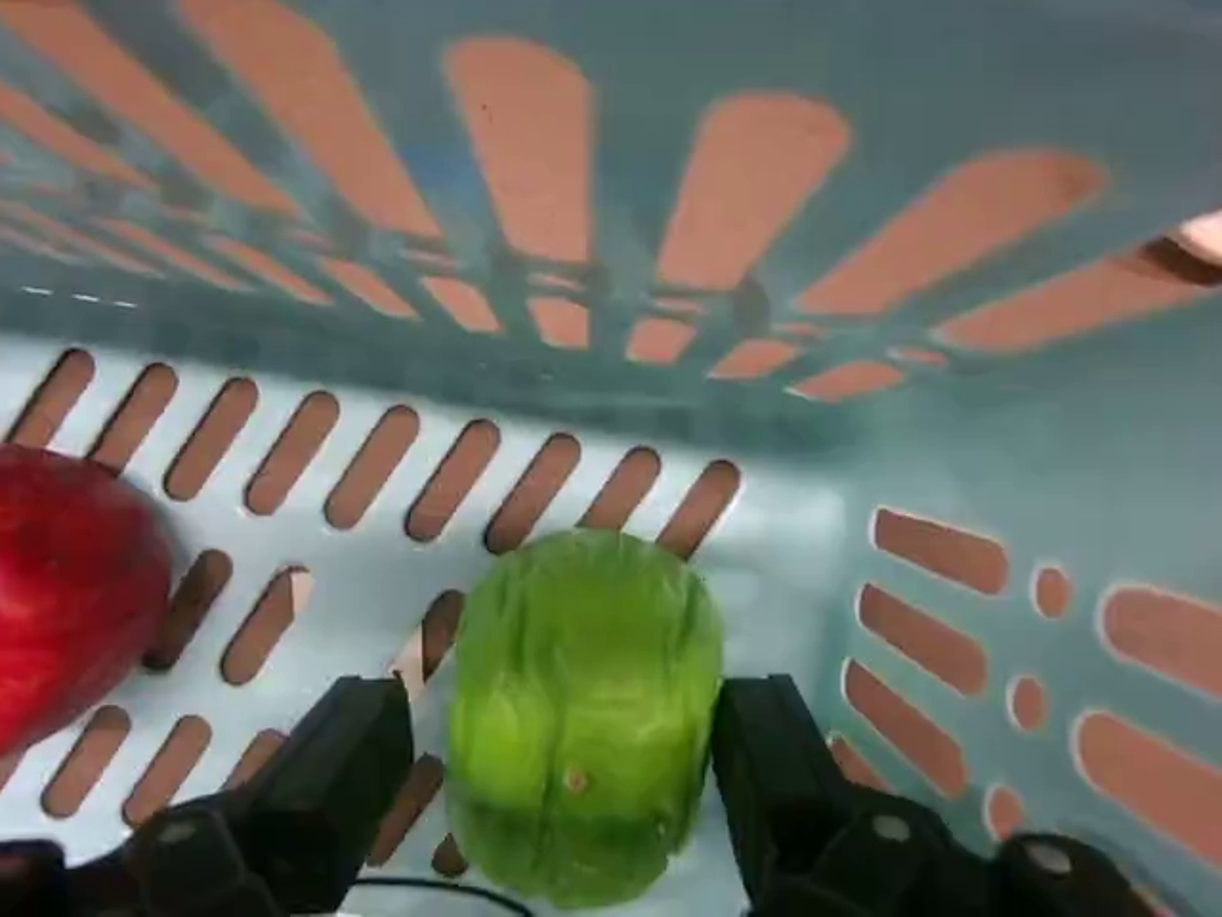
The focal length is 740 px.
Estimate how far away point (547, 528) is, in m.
0.200
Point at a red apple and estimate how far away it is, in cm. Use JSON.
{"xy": [83, 543], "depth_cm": 15.7}
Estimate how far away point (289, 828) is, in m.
0.097
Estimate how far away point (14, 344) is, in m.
0.193
